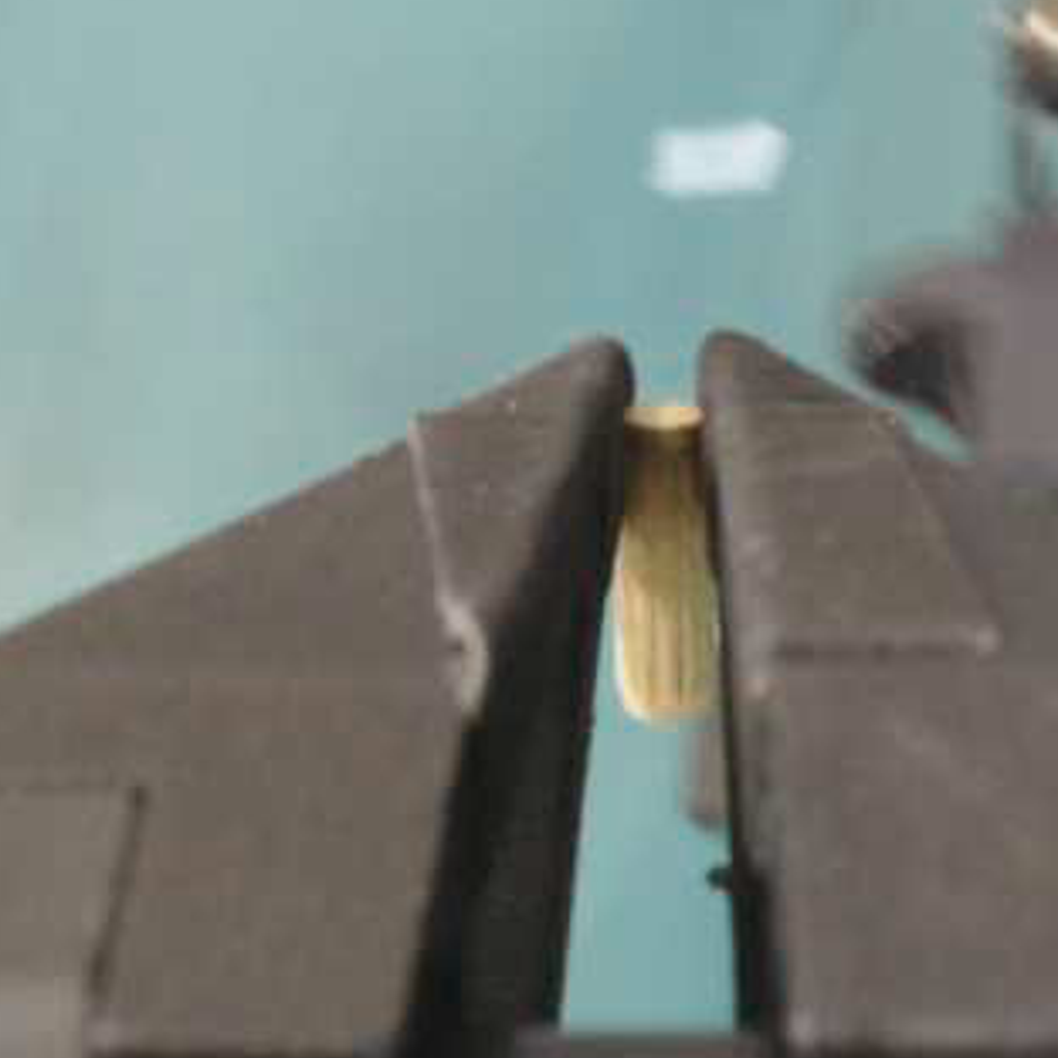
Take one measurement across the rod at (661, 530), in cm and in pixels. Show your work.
True size ≈ 2.1 cm
Endpoints: (658, 407), (668, 723)
Size in the image = √((668 - 658)² + (723 - 407)²) = 316 px
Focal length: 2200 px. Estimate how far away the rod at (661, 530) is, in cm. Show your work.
Distance = focal length · true size / size in the image = 2200 · 2.1 / 316 = 14.6 cm
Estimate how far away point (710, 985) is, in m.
0.404
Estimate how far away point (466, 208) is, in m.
0.520
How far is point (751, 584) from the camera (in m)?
0.105
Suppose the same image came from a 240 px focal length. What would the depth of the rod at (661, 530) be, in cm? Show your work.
Distance = focal length · true size / size in the image = 240 · 2.1 / 316 = 1.6 cm
